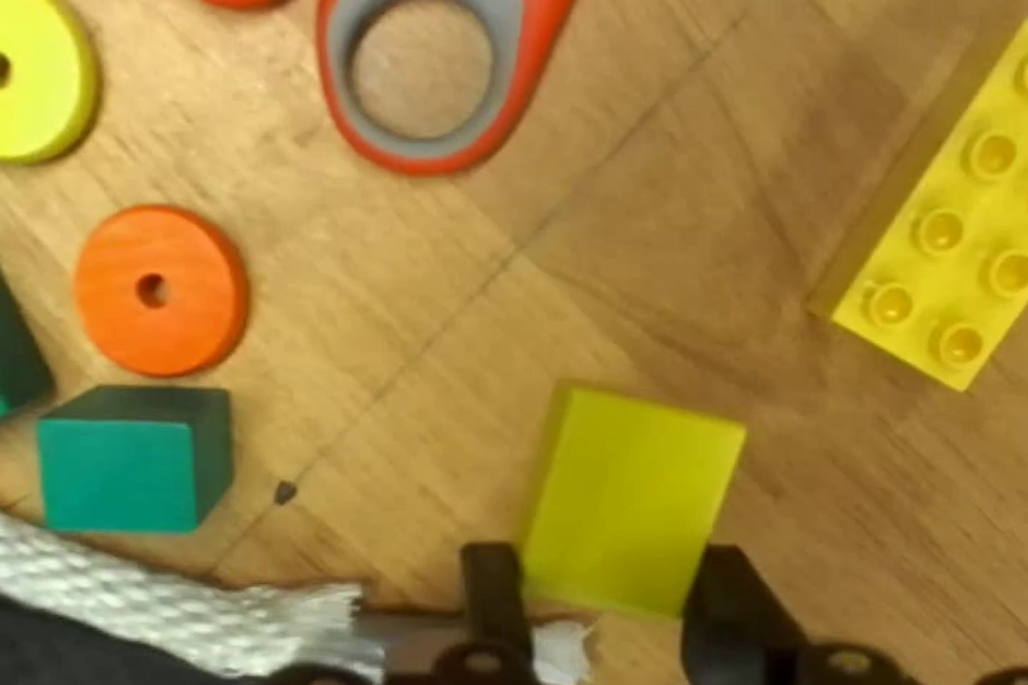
1. Edge to edge, how wide is the green block seen at 137,438? Answer in a sentence.
The estimated width of the green block seen at 137,438 is 4.1cm.
2. How much jaw opening does the orange disc seen at 156,268 require? Tell me briefly.
In reality, the orange disc seen at 156,268 is 3.8cm wide.
3. What distance separates the orange disc seen at 156,268 from the green block seen at 137,438? Answer in a sentence.
The actual distance between the orange disc seen at 156,268 and the green block seen at 137,438 is close to 4.0cm.
4. Along the viewing direction, how far away is the green block seen at 137,438? Answer in a sentence.
The estimated depth of the green block seen at 137,438 from the camera is 21.8cm.
5. what depth is the orange disc seen at 156,268 at
Answer in a sentence.
The orange disc seen at 156,268 appears at a camera distance of 23.1cm.
